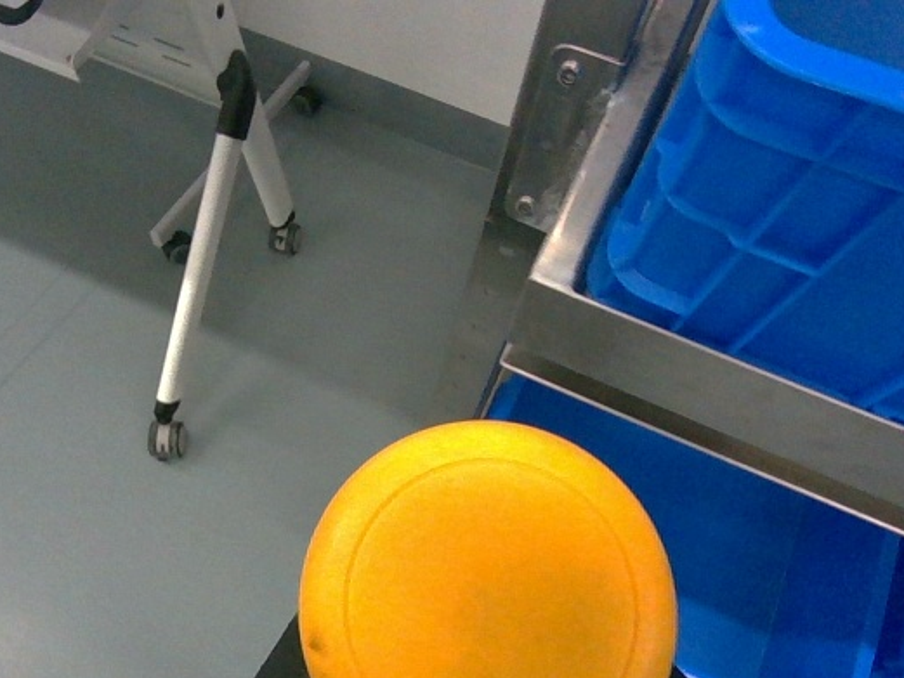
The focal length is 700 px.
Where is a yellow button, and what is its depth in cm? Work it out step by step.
Pixel: (488, 593)
Edges: (301, 613), (675, 613)
Size in pixels = 675 - 301 = 374 px
True size ≈ 3.7 cm
Distance from the camera = focal length × true size / size in pixels = 700 × 3.7 / 374 = 6.9 cm
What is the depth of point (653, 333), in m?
0.330
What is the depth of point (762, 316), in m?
0.299
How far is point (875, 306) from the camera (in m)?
0.269
